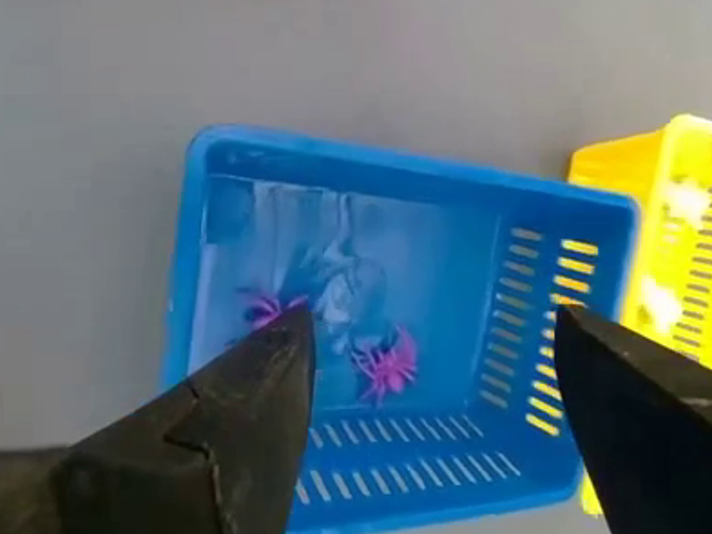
How far are the point at 254,308 and the square blue plastic basket at 346,265 from each other?
A. 55 mm B. 37 mm C. 25 mm
=> B
Can you tell how far the point at 345,42 is from the camera?
A. 312 mm B. 203 mm
=> B
which is nearer, the square blue plastic basket at 346,265 or the point at 53,2
A. the square blue plastic basket at 346,265 B. the point at 53,2
=> B
Which object, the point at 384,525 or the point at 261,505, has more distance to the camera?
A. the point at 261,505 B. the point at 384,525
=> B
What's the as-the-crow-flies distance from the point at 53,2 to the point at 261,505?
A. 259 mm B. 157 mm C. 95 mm D. 427 mm
=> B
